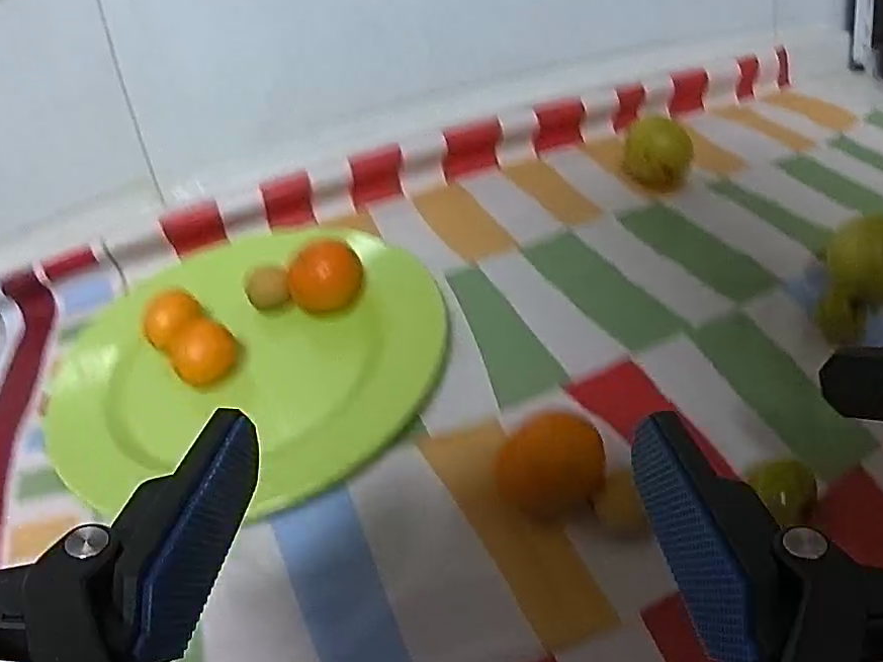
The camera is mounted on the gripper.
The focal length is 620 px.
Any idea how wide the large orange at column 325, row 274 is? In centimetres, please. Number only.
4.1

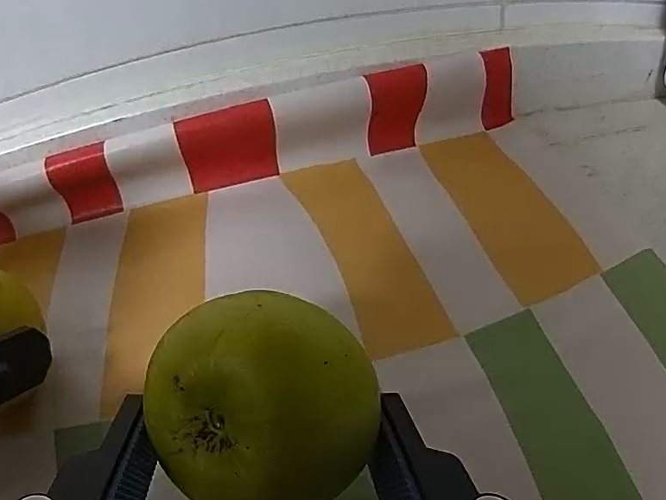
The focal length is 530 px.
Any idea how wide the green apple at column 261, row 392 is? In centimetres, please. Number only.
4.7

